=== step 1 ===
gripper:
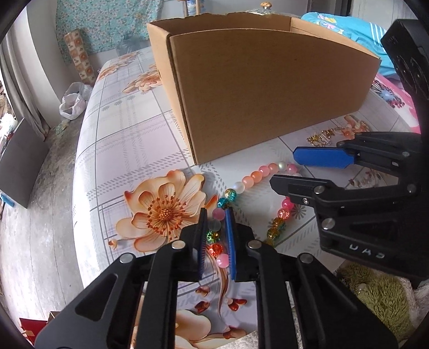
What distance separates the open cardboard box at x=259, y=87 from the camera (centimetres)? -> The camera sees the open cardboard box at x=259, y=87 at a depth of 13.4 centimeters.
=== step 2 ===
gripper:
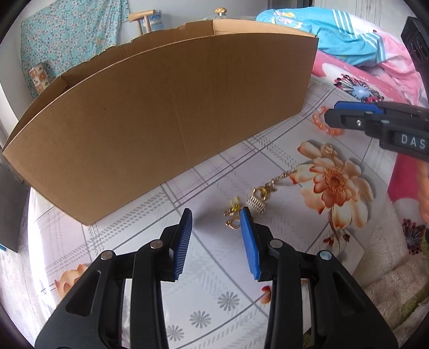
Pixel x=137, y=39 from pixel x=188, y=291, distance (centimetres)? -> A string stretched from pixel x=137, y=39 to pixel x=188, y=291 would measure 34.0 centimeters.
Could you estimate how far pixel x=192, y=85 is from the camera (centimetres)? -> From the viewpoint of this photo, pixel x=192, y=85 is 9.6 centimeters away.
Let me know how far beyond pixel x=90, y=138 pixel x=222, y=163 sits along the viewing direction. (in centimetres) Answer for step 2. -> The extra depth of pixel x=222, y=163 over pixel x=90, y=138 is 8.5 centimeters.
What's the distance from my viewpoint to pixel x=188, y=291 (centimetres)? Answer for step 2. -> The photo places pixel x=188, y=291 at a depth of 10.1 centimeters.
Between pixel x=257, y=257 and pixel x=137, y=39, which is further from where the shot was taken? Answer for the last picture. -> As for pixel x=137, y=39 and pixel x=257, y=257, the farther away is pixel x=137, y=39.
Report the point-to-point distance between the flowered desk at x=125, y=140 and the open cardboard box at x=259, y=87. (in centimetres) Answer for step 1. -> From the flowered desk at x=125, y=140 to the open cardboard box at x=259, y=87 it is 16.5 centimeters.
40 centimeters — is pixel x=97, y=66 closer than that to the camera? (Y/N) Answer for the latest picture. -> Y
